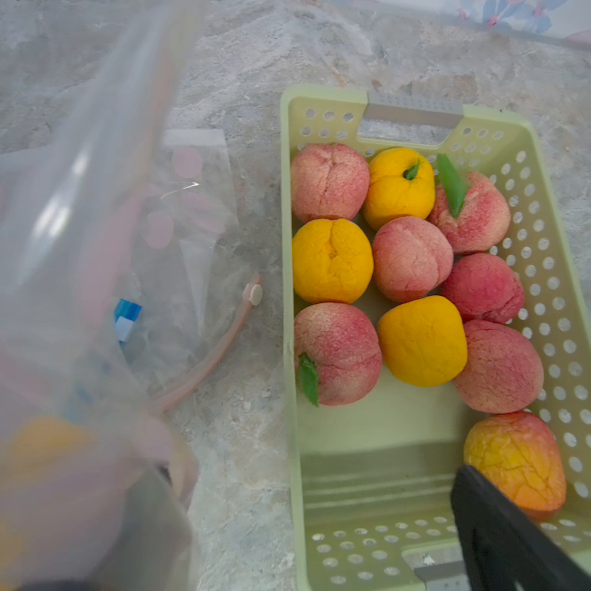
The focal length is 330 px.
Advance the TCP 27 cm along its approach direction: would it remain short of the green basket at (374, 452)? No.
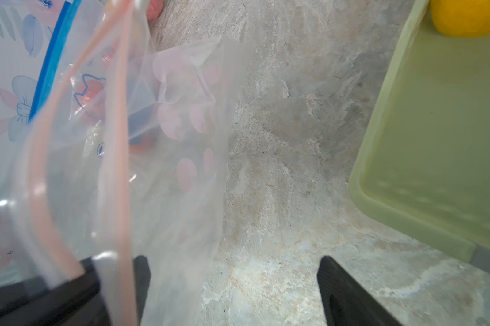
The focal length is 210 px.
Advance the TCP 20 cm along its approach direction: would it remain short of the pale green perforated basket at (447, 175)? No.
